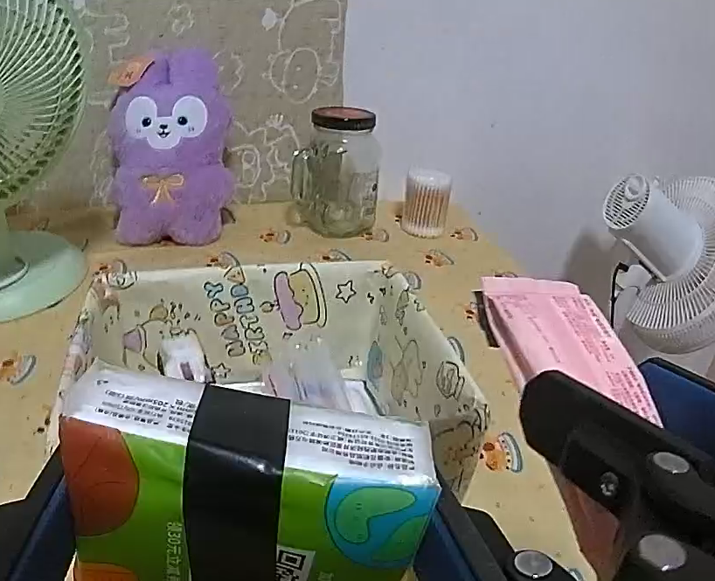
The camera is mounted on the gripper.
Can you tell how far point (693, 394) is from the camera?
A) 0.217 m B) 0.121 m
B
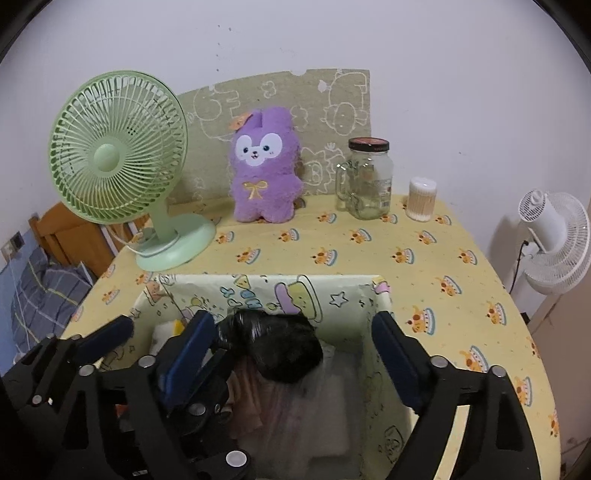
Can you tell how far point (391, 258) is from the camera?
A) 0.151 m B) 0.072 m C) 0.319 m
C
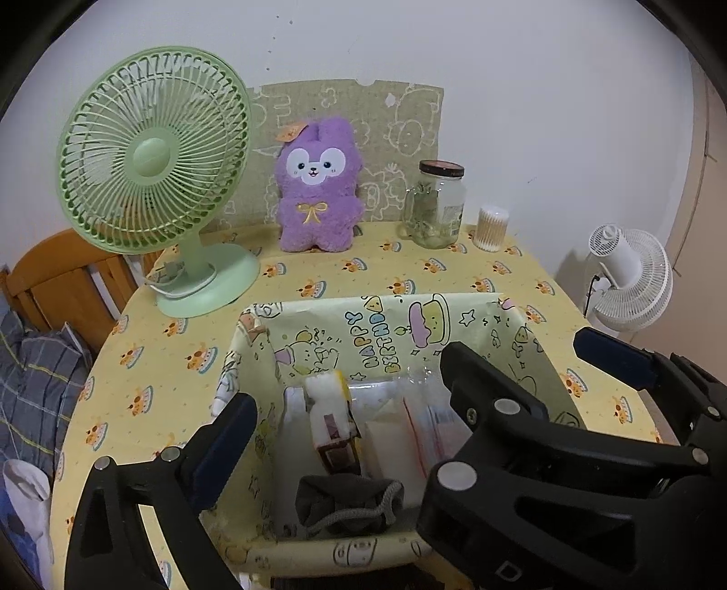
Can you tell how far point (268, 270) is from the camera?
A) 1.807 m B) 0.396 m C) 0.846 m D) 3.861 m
B
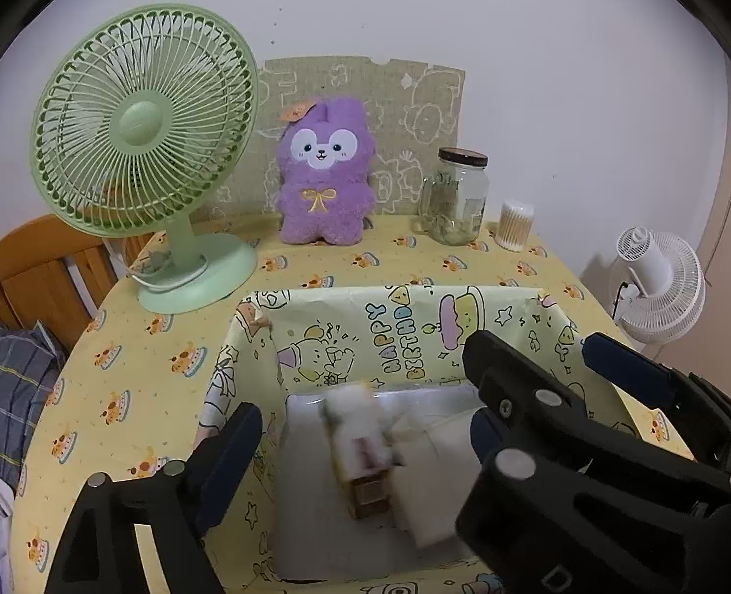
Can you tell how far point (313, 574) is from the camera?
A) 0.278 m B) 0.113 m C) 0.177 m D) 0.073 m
B
